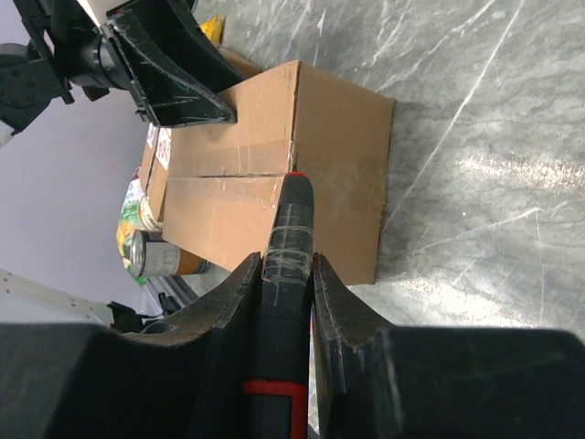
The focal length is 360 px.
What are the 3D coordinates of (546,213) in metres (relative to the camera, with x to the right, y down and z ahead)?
(0.147, -0.002, 0.212)

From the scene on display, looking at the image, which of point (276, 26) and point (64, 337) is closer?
point (64, 337)

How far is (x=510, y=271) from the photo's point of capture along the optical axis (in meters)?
0.226

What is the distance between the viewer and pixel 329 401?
66 mm

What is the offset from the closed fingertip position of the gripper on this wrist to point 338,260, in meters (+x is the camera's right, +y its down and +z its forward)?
(0.036, 0.015, 0.133)

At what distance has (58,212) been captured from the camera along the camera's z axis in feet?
2.464

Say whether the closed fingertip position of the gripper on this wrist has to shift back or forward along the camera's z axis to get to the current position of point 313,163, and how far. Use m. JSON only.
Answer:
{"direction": "forward", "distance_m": 0.108}

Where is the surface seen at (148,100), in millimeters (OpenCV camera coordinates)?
(-138, -108, 327)

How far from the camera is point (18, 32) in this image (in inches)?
25.66

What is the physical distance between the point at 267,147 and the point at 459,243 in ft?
0.512

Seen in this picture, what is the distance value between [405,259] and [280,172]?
0.407ft

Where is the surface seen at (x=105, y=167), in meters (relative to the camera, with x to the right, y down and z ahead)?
(-0.424, -0.109, 0.780)

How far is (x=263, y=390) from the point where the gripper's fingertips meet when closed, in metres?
0.059

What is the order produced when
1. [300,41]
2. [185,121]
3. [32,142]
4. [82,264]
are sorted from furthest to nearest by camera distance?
[82,264]
[32,142]
[300,41]
[185,121]

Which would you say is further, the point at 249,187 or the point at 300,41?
the point at 300,41

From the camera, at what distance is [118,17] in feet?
0.929

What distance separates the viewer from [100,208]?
794mm

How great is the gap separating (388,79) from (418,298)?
0.188m

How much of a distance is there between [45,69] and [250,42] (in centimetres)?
27.8

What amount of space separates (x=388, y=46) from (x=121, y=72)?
9.49 inches

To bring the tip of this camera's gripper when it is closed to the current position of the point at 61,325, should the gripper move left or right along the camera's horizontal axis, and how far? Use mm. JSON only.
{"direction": "left", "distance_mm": 18}

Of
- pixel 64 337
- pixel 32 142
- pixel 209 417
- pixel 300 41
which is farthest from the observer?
pixel 32 142

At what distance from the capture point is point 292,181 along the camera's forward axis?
0.581 ft

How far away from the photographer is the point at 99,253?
816 mm

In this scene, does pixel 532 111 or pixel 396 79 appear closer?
pixel 532 111

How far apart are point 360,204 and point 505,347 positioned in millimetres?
261

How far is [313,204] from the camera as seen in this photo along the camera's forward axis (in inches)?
6.54
